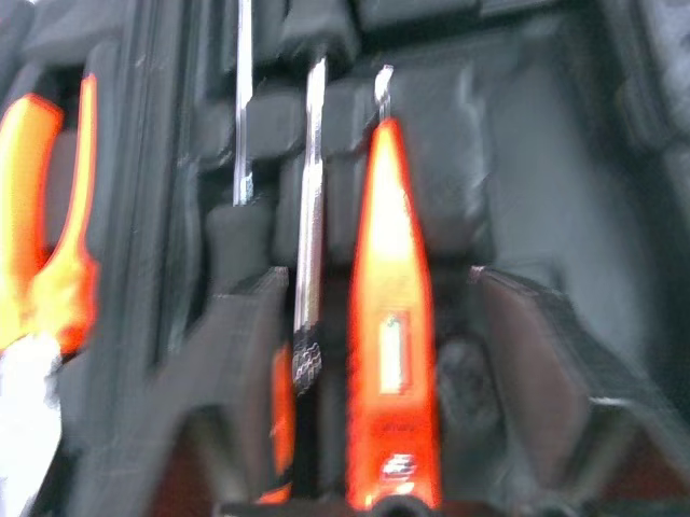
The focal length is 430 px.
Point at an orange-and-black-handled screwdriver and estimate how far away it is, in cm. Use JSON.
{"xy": [394, 428], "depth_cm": 8.7}
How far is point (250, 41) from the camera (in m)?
0.14
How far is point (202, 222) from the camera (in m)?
0.12
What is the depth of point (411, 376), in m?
0.09
